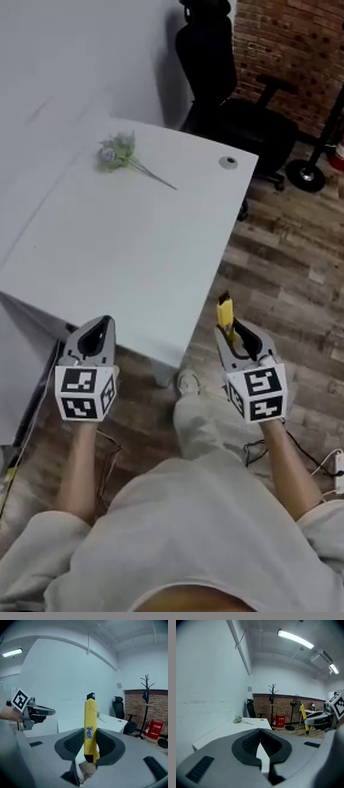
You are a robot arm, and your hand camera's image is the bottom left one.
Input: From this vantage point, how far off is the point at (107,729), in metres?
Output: 0.450m.
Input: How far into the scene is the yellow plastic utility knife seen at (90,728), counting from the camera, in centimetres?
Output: 10.3cm.
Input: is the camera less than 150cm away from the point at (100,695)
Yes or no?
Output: Yes.
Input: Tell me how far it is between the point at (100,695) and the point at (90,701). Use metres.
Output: 1.047m.
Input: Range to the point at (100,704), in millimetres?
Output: 1093mm.
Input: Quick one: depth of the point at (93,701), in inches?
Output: 4.4in.
